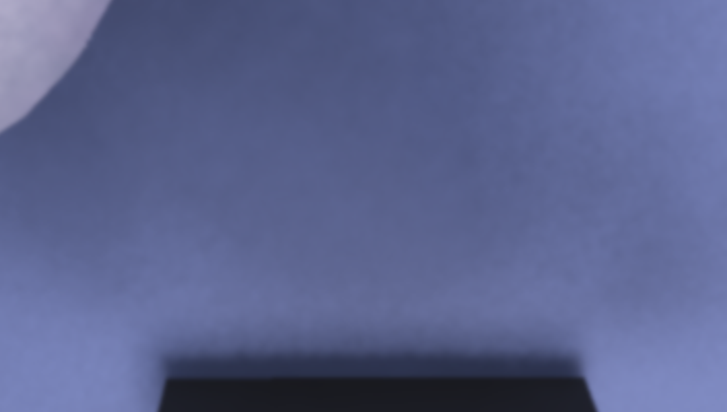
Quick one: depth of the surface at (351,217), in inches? It's roughly 7.0 in from the lens.
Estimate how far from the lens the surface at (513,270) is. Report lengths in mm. Somewhere near 183 mm.
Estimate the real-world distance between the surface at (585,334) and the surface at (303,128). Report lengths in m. About 0.054 m, straight-line.
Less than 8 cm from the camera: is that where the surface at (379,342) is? Nope
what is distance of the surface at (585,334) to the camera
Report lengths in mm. The depth is 187 mm.
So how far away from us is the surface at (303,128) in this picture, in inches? 6.8 in, roughly.
